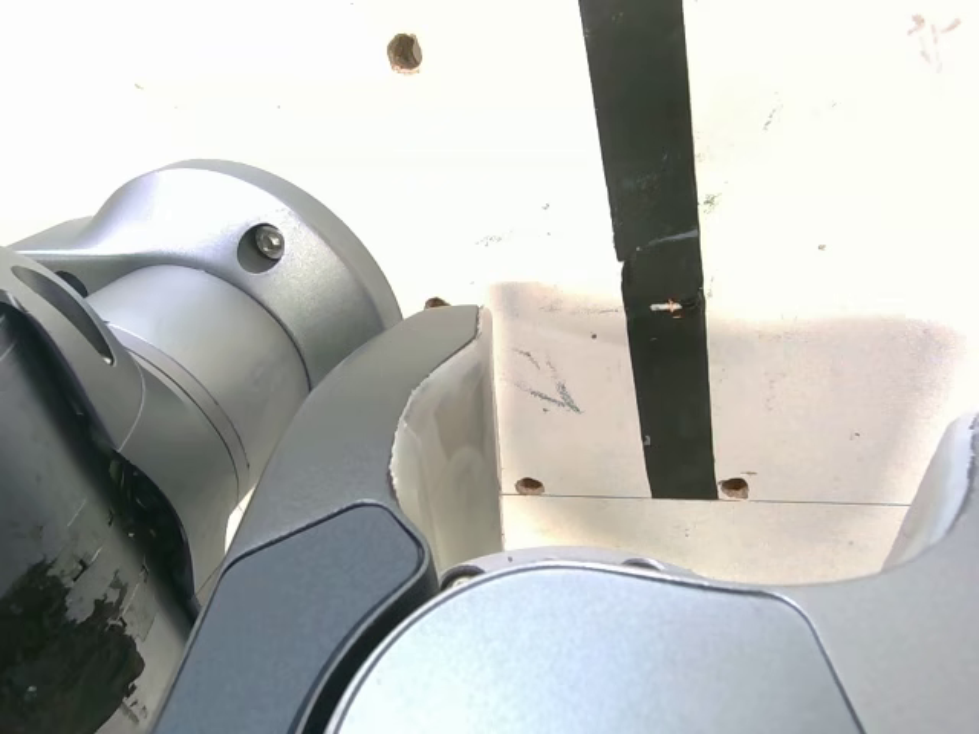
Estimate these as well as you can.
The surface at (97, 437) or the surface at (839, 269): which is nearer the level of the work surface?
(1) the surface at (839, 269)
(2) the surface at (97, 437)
(1)

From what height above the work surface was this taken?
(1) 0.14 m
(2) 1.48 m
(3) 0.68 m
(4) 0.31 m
(1)

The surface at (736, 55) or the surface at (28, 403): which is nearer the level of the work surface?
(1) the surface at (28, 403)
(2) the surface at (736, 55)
(2)

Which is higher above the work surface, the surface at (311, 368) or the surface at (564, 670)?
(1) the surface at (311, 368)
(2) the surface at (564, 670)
(2)

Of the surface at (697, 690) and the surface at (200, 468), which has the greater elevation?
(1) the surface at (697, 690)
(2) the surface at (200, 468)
(1)

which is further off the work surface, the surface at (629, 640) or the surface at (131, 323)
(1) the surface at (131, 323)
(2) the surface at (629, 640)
(2)

